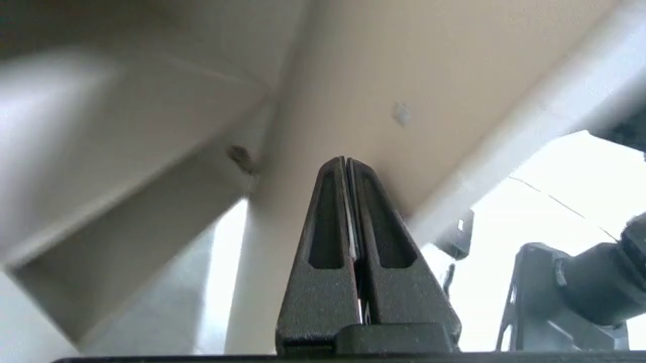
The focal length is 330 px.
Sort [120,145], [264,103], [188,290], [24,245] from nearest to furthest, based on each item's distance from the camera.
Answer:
[24,245] < [120,145] < [264,103] < [188,290]

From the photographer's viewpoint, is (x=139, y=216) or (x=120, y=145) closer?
(x=120, y=145)

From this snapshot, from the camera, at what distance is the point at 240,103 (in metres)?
0.488

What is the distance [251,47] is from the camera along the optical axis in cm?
49.2

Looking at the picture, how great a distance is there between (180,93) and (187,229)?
276mm

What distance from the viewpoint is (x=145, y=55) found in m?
0.472

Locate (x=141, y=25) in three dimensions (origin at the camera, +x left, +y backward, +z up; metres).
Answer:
(0.279, -0.509, 0.248)

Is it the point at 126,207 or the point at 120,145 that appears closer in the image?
the point at 120,145

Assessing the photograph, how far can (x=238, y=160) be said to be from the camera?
651 mm

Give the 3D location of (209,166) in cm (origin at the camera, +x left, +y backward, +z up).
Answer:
(24.3, -71.5, 4.0)

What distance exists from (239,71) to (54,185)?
303mm

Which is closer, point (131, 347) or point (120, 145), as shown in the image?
point (120, 145)

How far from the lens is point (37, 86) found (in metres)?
0.376

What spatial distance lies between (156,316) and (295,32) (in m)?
0.595

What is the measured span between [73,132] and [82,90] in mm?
69

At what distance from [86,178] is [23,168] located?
0.052 m

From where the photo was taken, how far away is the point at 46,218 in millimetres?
303

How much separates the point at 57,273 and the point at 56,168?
0.273 meters

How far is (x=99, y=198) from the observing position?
0.332 m

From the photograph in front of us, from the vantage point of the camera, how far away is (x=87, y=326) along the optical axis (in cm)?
47.8

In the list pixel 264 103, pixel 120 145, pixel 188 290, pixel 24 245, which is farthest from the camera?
pixel 188 290

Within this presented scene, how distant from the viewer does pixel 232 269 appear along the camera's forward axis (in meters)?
0.771

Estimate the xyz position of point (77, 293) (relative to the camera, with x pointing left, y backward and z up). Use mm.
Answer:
(376, -502, -168)
